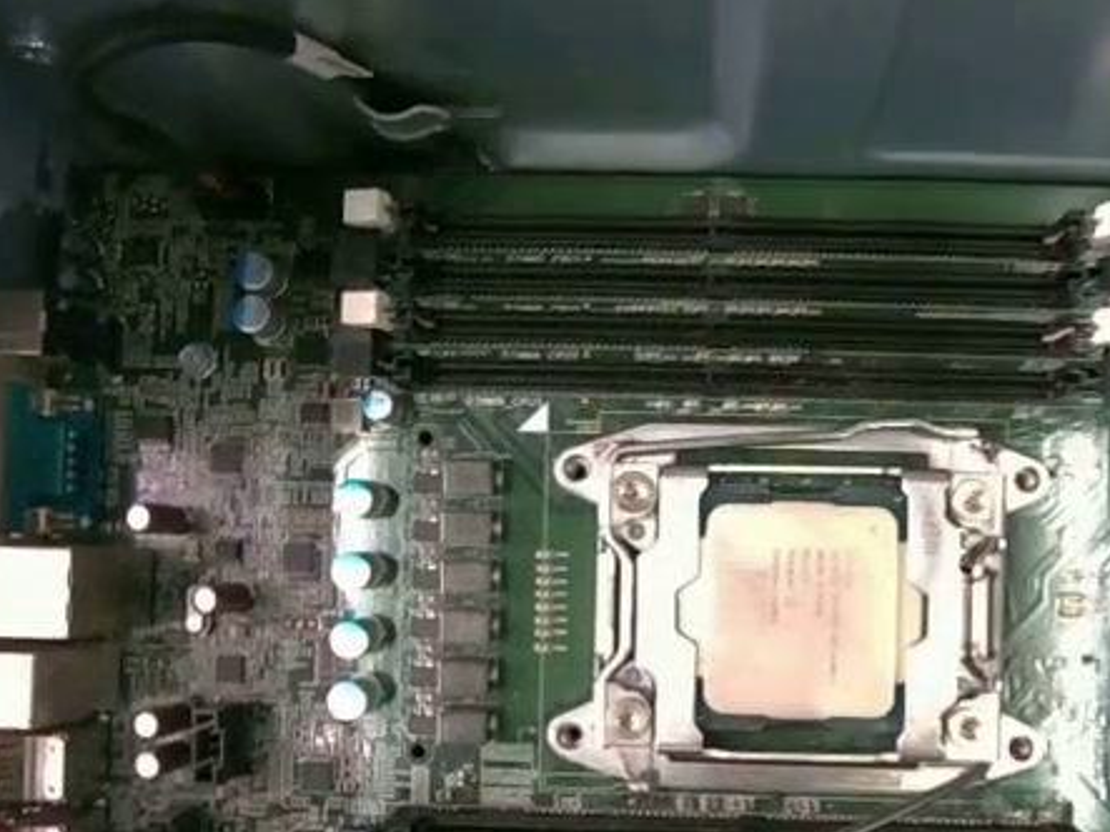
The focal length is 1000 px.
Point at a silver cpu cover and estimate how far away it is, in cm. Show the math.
Location: (790, 607)
Edge pixels: (597, 602), (1000, 610)
Apparent size = √((1000 - 597)² + (610 - 602)²) = 403 px
Real size ≈ 8.2 cm
Distance = focal length · real size / apparent size = 1000 · 8.2 / 403 = 20.3 cm
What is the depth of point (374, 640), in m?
0.206
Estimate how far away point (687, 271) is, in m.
0.205
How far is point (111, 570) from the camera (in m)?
0.197
